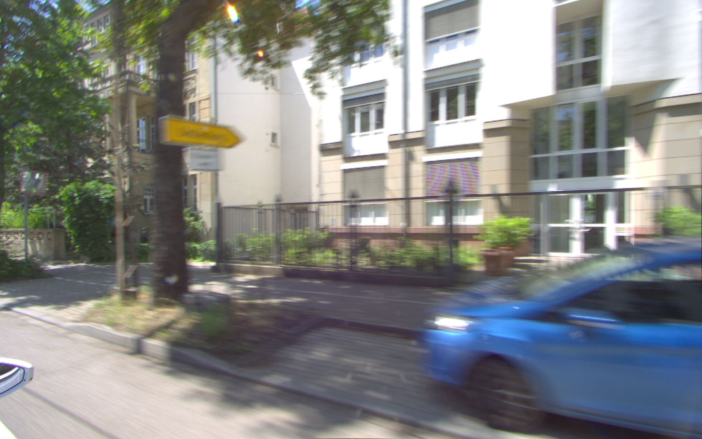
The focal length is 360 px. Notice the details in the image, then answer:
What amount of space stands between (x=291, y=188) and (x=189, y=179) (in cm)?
662

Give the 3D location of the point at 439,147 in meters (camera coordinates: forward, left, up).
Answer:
(13.86, -3.39, 2.91)

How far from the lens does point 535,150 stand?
13.2 meters

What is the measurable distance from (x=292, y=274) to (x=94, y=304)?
14.7ft

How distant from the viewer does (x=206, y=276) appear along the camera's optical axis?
34.1 ft

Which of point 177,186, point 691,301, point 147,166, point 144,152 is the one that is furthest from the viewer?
point 144,152

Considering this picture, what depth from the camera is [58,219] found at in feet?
58.6

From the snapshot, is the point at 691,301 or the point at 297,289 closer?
the point at 691,301

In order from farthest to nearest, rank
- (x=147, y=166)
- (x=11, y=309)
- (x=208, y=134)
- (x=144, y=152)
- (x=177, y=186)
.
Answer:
(x=144, y=152)
(x=147, y=166)
(x=11, y=309)
(x=177, y=186)
(x=208, y=134)

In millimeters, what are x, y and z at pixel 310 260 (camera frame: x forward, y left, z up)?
(10265, 1160, -946)

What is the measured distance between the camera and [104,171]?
1935 cm

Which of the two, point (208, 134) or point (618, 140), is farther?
point (618, 140)

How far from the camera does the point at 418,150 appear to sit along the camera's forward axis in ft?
46.9

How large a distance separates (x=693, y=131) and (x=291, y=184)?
20.2 m

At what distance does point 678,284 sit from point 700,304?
216 millimetres

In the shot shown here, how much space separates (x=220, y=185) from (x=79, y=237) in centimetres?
750

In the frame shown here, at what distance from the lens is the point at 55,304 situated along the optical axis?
732cm

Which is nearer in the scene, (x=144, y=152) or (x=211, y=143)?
(x=211, y=143)

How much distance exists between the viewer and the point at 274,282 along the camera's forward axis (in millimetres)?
8947

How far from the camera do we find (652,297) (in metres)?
3.52

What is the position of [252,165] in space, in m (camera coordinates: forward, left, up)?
(22.93, 6.34, 3.74)

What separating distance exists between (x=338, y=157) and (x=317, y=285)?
29.0 ft

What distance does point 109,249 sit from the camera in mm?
15340
